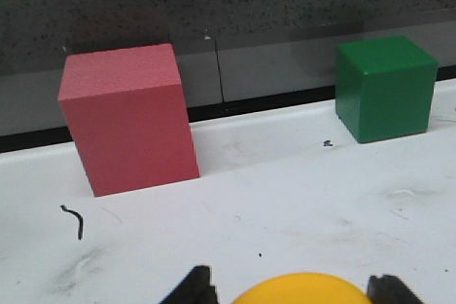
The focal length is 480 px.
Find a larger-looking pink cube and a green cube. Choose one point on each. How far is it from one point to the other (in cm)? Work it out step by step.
Larger-looking pink cube: pixel (121, 97), depth ≈ 23.9 cm
Green cube: pixel (384, 75), depth ≈ 28.1 cm
Difference in the image plane ≈ 14.0 cm
Depth difference = 28.1 − 23.9 = 4.2 cm
Distance = √(difference in the image plane² + depth difference²) = √(14.0² + 4.2²) = 14.6 cm
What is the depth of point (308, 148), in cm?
30.4
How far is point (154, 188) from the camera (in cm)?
27.3
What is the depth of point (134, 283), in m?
0.214
